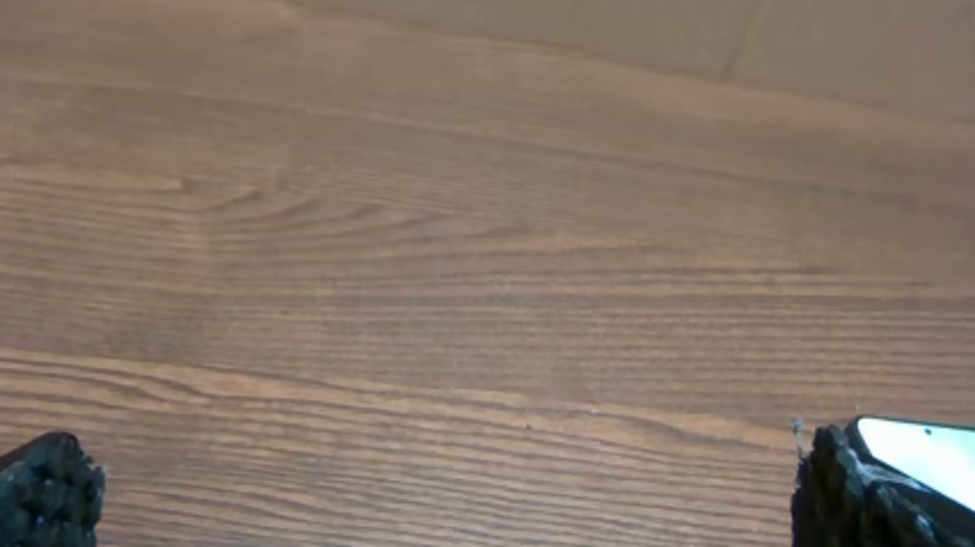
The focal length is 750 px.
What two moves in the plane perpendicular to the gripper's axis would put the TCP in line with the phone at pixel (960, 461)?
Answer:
Right: 221 millimetres, then down: 168 millimetres.
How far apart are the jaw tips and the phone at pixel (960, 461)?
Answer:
~326 millimetres.
